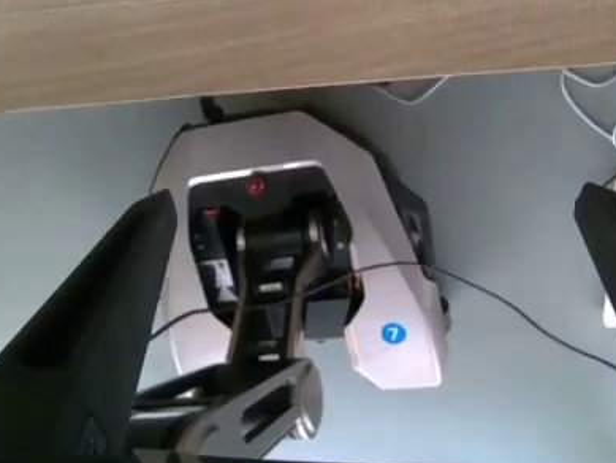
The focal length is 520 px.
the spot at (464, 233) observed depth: 1.063 meters
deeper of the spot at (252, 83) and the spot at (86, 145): the spot at (86, 145)
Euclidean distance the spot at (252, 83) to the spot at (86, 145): 0.941 meters
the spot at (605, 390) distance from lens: 1.117 meters
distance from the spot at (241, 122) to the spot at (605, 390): 0.976 meters
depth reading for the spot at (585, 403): 1.134 meters
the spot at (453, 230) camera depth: 1.066 meters
